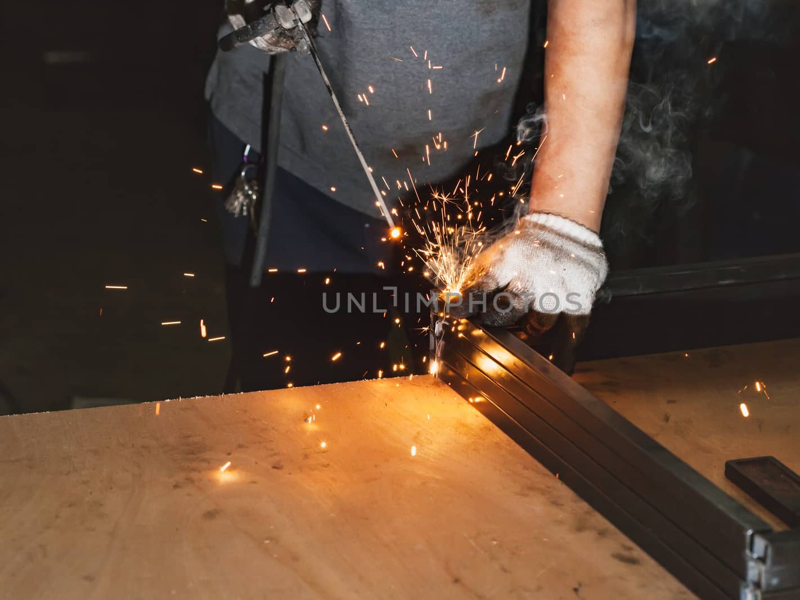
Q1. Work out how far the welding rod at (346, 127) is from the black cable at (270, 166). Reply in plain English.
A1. Estimated: 0.12 meters.

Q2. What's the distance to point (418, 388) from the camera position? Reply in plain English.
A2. About 1.21 meters from the camera.

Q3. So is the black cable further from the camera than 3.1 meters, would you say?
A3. No.

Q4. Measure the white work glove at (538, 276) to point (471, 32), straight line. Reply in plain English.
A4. Straight line: 0.29 meters.

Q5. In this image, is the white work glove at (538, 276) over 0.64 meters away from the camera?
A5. Yes.

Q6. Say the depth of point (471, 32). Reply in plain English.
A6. It's 1.34 meters away.

